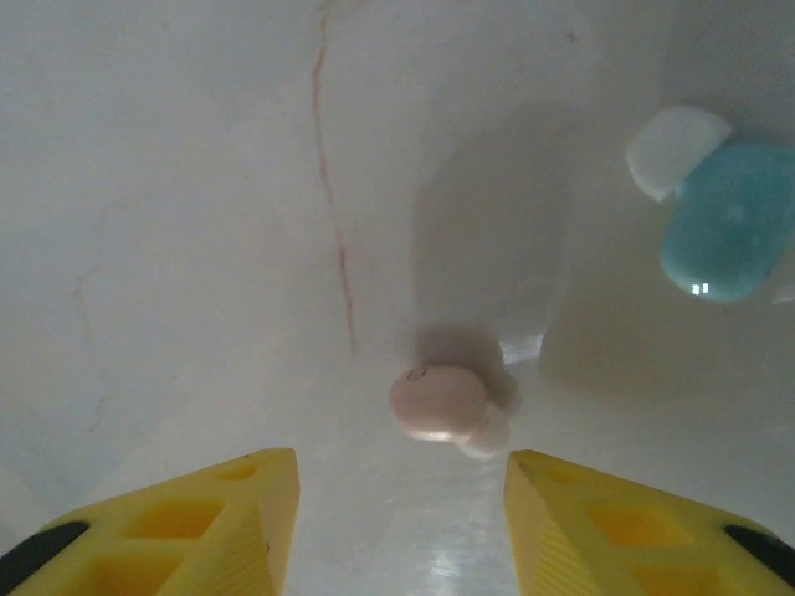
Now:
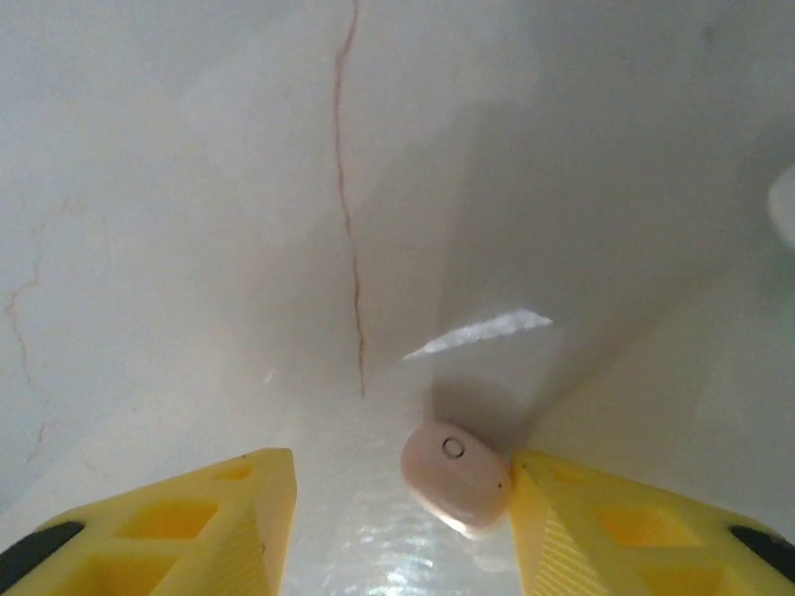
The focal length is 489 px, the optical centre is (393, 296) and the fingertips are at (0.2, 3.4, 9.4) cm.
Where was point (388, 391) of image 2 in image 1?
[374, 342]
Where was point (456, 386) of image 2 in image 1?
[433, 327]
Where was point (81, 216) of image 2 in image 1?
[133, 209]
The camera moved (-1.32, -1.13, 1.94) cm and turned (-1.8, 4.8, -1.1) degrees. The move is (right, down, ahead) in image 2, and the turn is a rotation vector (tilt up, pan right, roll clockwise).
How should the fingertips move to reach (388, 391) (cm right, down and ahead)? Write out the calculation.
Match in image 1: (374, 342)
Lens distortion: small
Corrected for the turn = (374, 342) rotated by (1.8, -4.8, 1.1) degrees = (332, 326)
Parallax in y = 326 - 391 = -65 px
Pixels from centre = 326 - 296 = 30 px
Depth = (focal length * move down - pixels from centre * move ahead) / parallax = (489 * (-1.13) - 30 * 1.94) / (-65) = (-552.57 - 58.2) / (-65) = -610.77 / (-65) = 9.4 cm
Right of the camera = (x - centre x) * depth / focal length = (388 - 393) * 9.4 / 489 = -0.1 cm
Down from the camera = (y - centre y) * depth / focal length = (391 - 296) * 9.4 / 489 = 1.8 cm
Offset = (right, down, depth) - fingertips = (-0.1, 1.8, 9.4) - (0.2, 3.4, 9.4) = (-0.3, -1.6, 0.0) cm
Between the fingers? maybe
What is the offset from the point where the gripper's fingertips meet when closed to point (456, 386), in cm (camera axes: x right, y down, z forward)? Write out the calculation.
Match in image 1: (433, 327)
Lens distortion: small
Corrected for the turn = (433, 327) rotated by (1.8, -4.8, 1.1) degrees = (391, 312)
Parallax in y = 312 - 386 = -74 px
Pixels from centre = 312 - 296 = 16 px
Depth = (focal length * move down - pixels from centre * move ahead) / parallax = (489 * (-1.13) - 16 * 1.94) / (-74) = (-552.57 - 31.04) / (-74) = -583.61 / (-74) = 7.9 cm
Right of the camera = (x - centre x) * depth / focal length = (456 - 393) * 7.9 / 489 = 1.0 cm
Down from the camera = (y - centre y) * depth / focal length = (386 - 296) * 7.9 / 489 = 1.5 cm
Offset = (right, down, depth) - fingertips = (1.0, 1.5, 7.9) - (0.2, 3.4, 9.4) = (0.8, -1.9, -1.5) cm
Between the fingers? no
